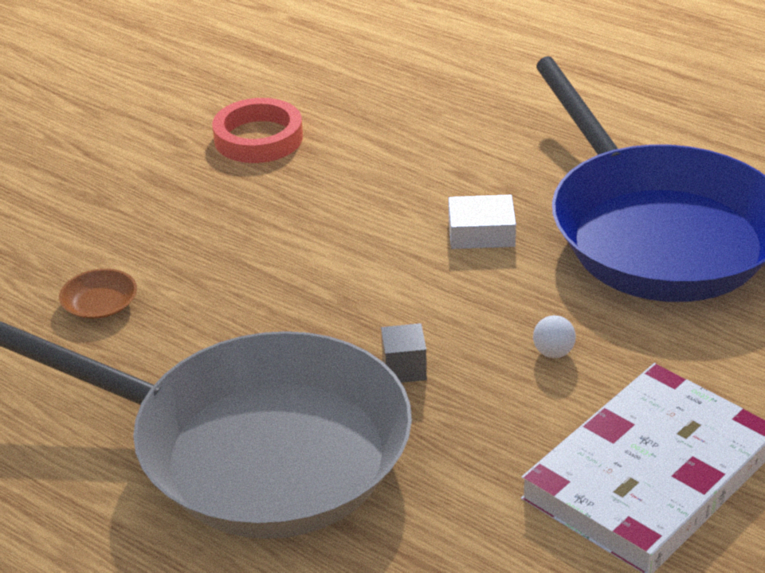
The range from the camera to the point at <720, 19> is 194cm.
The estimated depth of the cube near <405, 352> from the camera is 139cm.
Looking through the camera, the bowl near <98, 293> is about 153cm away.
